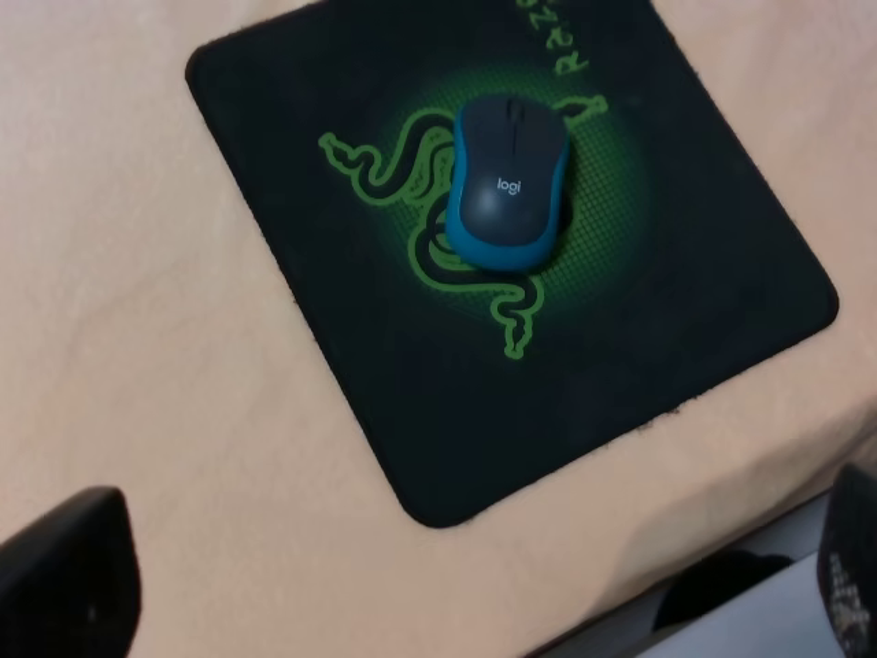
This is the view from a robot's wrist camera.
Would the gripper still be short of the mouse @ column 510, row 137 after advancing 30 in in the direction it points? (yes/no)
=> No
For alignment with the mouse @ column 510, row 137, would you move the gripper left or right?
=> It's right for the mouse @ column 510, row 137.
